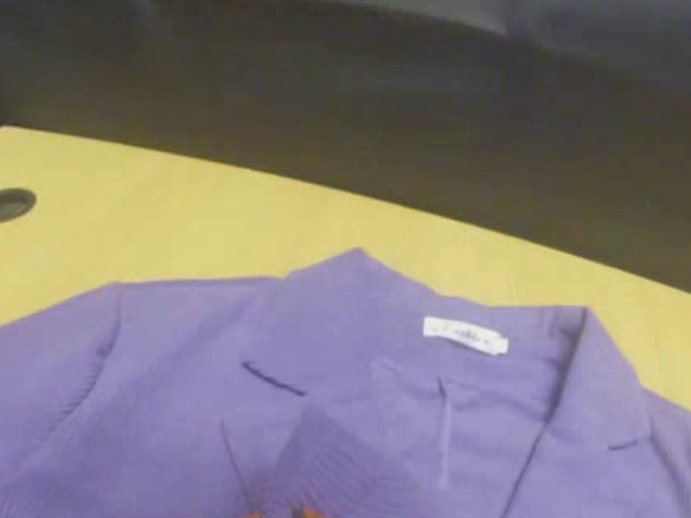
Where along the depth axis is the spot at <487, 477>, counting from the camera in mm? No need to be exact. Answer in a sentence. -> The camera is 218 millimeters from the spot at <487, 477>.
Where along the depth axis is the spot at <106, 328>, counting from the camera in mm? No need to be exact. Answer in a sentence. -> The camera is 248 millimeters from the spot at <106, 328>.
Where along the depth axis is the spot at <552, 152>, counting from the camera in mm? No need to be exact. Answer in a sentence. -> The camera is 365 millimeters from the spot at <552, 152>.
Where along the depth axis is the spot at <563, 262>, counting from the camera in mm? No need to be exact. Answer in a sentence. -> The camera is 405 millimeters from the spot at <563, 262>.
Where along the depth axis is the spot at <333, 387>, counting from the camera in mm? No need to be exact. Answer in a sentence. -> The camera is 249 millimeters from the spot at <333, 387>.
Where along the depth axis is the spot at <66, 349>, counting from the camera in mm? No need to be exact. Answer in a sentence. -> The camera is 230 millimeters from the spot at <66, 349>.
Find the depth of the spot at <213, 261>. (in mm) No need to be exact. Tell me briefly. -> 325 millimeters from the camera.
